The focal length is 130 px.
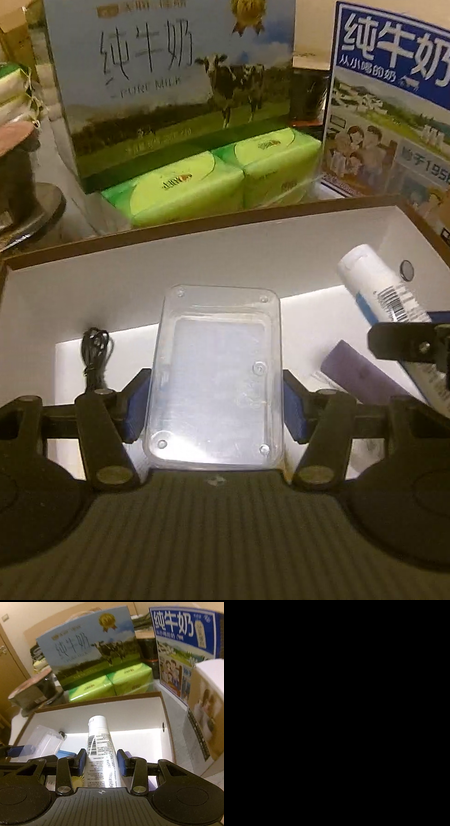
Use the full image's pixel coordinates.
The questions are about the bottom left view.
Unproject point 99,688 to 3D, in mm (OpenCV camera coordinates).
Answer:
(-34, -72, 357)

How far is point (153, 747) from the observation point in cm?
28.8

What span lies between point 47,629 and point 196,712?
1.549 m

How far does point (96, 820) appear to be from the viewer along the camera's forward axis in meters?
0.036

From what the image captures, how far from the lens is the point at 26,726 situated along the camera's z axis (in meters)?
0.294

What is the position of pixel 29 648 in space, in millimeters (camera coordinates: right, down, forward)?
(-945, -799, 1139)

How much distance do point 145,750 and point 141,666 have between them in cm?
25.7

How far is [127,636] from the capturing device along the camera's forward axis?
332mm

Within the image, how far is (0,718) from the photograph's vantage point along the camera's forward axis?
106.0cm

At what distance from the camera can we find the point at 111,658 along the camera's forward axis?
0.366 m

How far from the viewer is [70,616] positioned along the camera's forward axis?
1069mm

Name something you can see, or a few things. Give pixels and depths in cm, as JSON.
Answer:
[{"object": "white tube", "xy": [100, 750], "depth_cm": 12.7}]

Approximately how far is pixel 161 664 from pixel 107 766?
0.383 m

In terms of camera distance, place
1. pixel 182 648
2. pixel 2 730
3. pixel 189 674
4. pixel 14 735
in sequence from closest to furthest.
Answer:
1. pixel 182 648
2. pixel 189 674
3. pixel 14 735
4. pixel 2 730

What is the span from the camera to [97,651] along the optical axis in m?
0.343

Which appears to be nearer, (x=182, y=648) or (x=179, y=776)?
(x=179, y=776)

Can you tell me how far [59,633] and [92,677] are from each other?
172mm

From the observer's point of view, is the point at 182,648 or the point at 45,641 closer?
the point at 182,648
